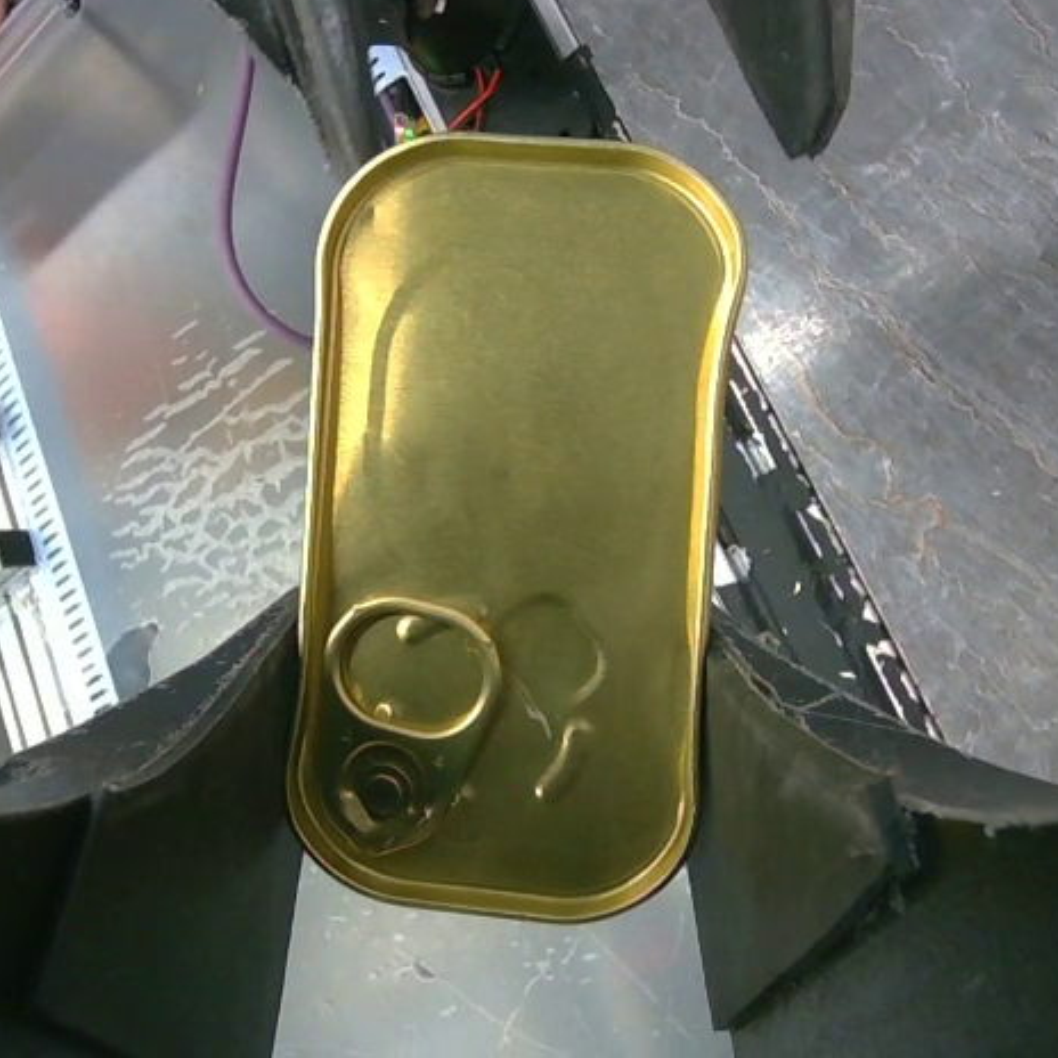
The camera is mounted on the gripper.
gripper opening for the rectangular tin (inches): 2.1
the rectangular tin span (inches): 3.9
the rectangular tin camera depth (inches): 4.5
